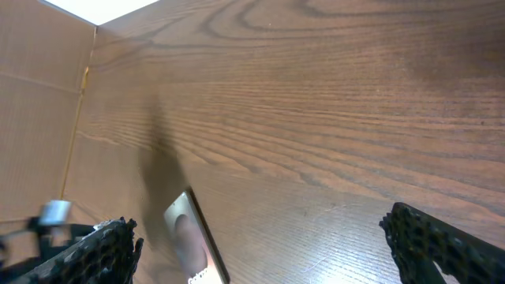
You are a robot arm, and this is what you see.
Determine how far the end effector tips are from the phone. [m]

0.347

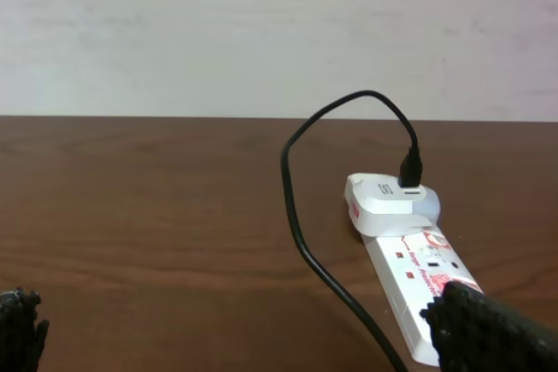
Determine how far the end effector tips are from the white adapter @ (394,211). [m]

0.272

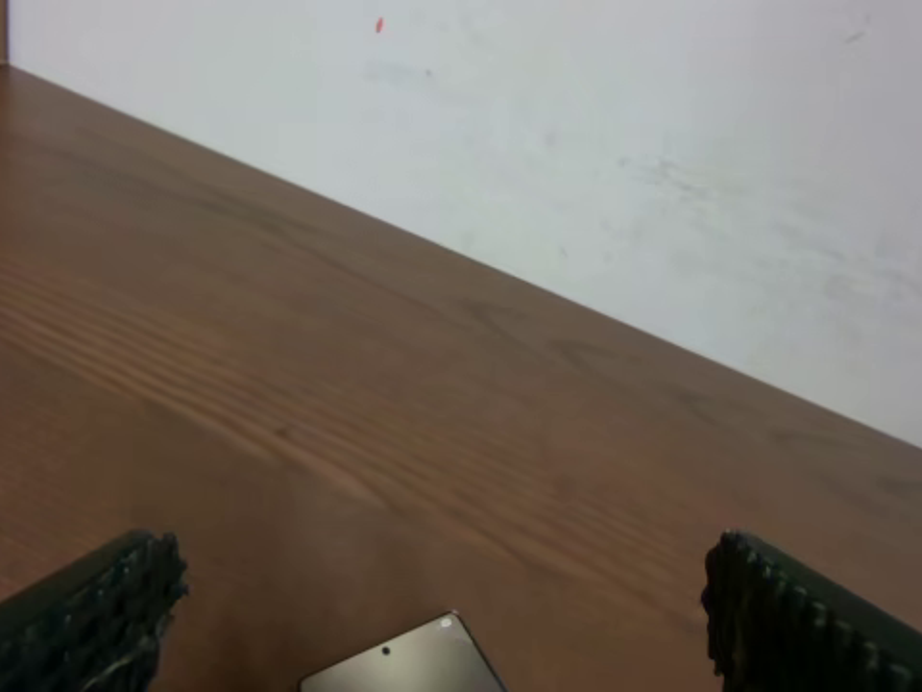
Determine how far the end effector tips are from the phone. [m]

0.180

